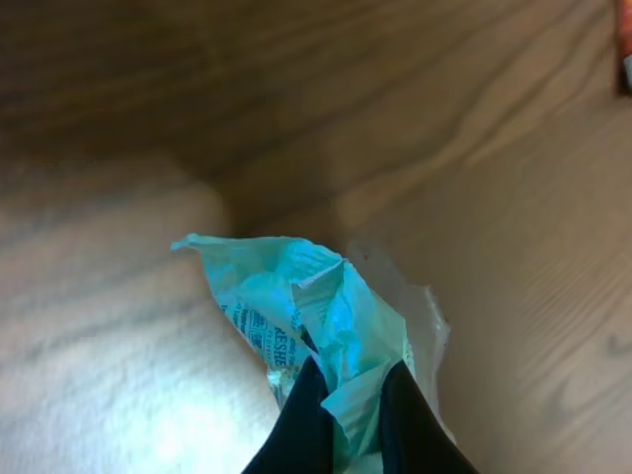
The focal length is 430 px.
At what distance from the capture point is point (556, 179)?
0.252 m

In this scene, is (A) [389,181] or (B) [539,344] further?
(B) [539,344]

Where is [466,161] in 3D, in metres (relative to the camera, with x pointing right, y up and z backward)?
(0.079, 0.040, -0.219)

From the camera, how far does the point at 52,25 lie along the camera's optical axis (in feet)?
0.450

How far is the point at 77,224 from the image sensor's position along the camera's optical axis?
14.9 cm

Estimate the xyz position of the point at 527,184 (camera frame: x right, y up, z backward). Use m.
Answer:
(0.124, 0.031, -0.242)

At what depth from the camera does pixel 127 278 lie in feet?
0.521

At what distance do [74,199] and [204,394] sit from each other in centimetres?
9.0

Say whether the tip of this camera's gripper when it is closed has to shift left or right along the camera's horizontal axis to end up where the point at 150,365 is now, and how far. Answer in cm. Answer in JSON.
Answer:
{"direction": "left", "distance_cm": 6.9}

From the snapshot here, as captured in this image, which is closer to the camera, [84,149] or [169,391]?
[84,149]

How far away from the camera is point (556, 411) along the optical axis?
295mm

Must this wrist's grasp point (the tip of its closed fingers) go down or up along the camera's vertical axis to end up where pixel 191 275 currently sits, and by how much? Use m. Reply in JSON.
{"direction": "up", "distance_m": 0.019}

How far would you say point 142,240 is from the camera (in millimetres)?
159

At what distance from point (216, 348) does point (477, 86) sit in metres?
0.178

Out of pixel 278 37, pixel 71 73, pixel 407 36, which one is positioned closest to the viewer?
pixel 71 73

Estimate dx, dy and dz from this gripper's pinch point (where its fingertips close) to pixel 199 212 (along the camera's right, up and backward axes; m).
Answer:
(-0.050, 0.044, -0.071)

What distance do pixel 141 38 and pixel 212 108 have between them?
0.031m

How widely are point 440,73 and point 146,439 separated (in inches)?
8.09

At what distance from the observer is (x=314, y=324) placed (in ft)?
0.276

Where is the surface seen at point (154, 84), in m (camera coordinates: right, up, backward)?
(-0.056, 0.053, -0.152)

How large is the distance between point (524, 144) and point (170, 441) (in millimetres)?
231

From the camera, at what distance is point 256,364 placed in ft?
0.612

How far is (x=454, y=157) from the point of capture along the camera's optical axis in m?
0.215

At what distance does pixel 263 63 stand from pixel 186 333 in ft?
0.359

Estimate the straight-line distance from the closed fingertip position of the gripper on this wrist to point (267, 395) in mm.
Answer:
107

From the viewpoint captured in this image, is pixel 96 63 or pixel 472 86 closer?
pixel 96 63

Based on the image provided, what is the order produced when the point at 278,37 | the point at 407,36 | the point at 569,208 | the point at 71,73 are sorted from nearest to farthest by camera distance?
the point at 71,73, the point at 278,37, the point at 407,36, the point at 569,208
